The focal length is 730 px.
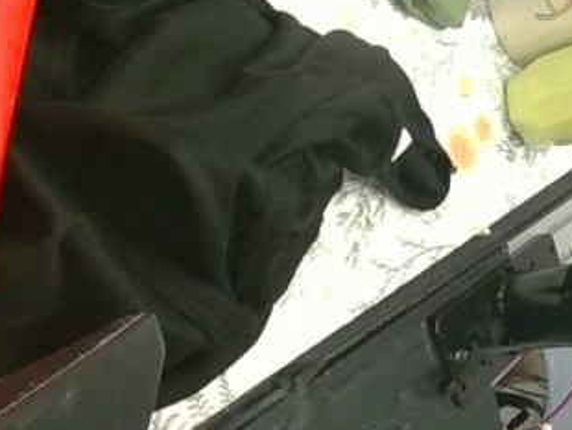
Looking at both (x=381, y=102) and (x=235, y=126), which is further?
(x=381, y=102)

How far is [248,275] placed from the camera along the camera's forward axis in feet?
0.907

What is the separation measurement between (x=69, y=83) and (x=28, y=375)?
22.1 centimetres

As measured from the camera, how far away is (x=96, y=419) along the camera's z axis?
121 mm

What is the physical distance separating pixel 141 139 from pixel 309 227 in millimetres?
125

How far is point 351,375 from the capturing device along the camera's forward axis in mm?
426

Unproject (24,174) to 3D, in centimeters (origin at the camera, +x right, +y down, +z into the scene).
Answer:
(-8.0, -1.2, 23.6)

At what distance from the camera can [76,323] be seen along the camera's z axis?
0.248 meters

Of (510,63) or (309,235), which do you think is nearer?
(309,235)

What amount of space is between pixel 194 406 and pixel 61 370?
0.242 meters

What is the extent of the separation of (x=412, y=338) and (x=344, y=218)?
3.81 inches

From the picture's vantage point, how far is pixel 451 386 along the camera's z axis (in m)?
0.480

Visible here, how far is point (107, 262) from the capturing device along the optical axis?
236 mm

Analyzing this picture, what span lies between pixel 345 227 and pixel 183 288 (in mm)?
204

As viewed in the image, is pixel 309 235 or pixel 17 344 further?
pixel 309 235

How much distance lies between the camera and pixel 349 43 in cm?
38.5

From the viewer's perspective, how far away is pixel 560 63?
1.863 feet

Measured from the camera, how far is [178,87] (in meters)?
0.311

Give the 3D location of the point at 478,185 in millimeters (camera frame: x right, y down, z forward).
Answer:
(151, -23, 555)

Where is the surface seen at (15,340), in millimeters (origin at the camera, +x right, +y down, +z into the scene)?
(-90, 43, 255)

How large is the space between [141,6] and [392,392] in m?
0.267

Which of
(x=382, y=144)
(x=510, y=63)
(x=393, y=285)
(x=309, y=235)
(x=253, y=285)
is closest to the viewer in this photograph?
(x=253, y=285)

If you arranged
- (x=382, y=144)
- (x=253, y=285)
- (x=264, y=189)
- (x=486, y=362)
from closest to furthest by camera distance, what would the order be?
1. (x=264, y=189)
2. (x=253, y=285)
3. (x=382, y=144)
4. (x=486, y=362)
